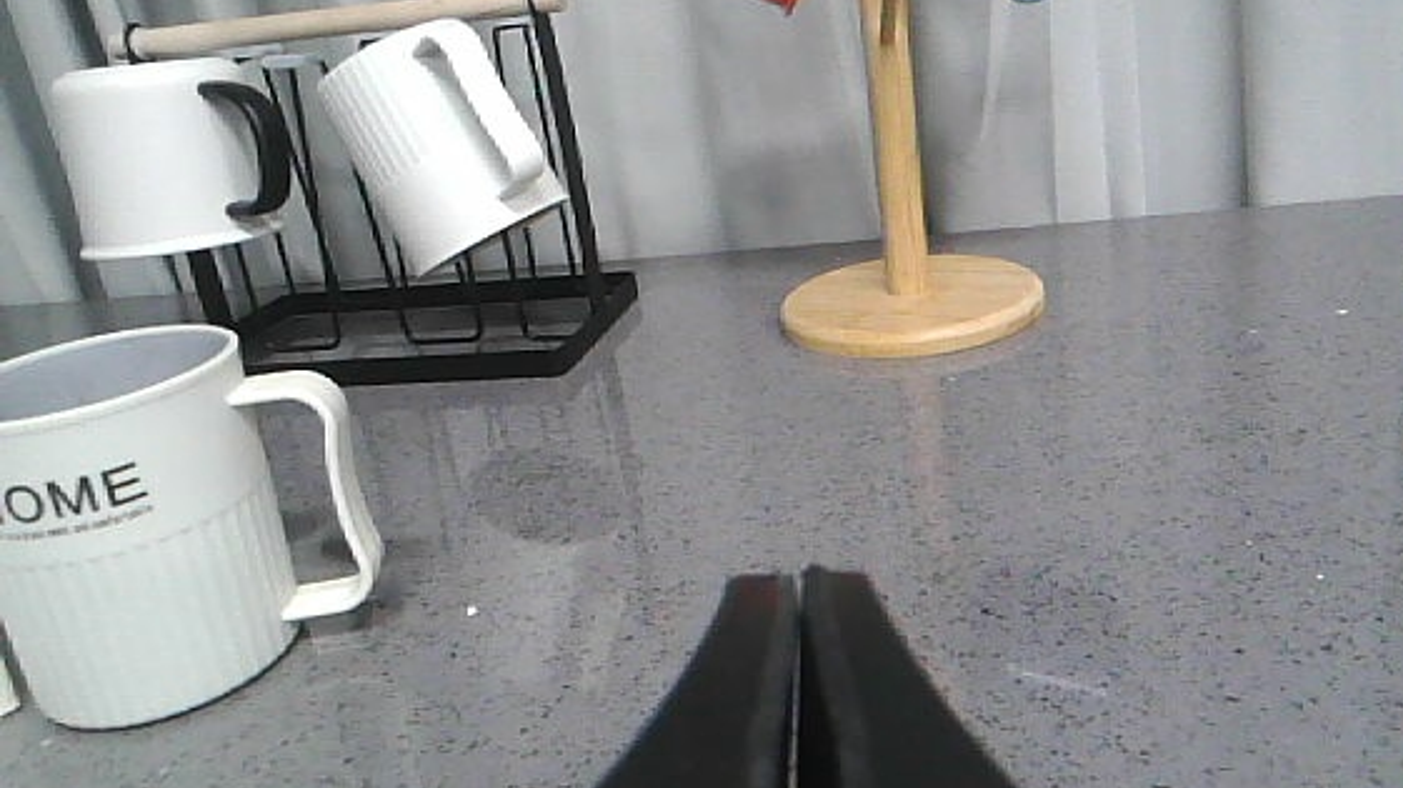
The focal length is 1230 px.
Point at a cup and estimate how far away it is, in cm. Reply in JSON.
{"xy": [153, 594], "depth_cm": 33.9}
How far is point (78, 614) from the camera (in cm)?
33.4
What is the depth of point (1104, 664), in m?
0.33
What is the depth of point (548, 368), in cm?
59.7
